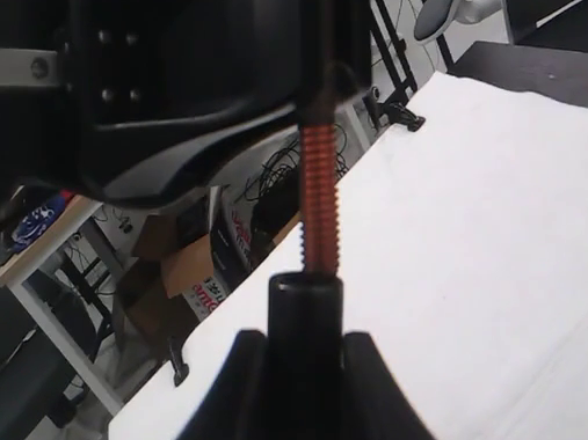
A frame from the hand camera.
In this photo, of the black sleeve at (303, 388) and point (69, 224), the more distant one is point (69, 224).
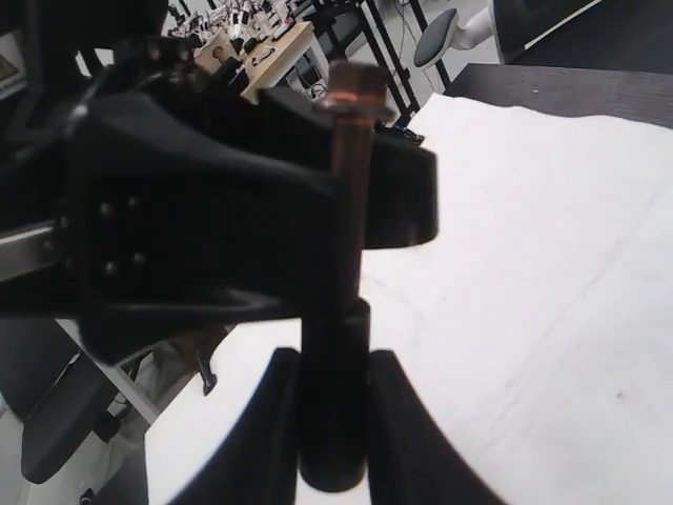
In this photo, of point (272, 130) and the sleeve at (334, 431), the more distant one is point (272, 130).
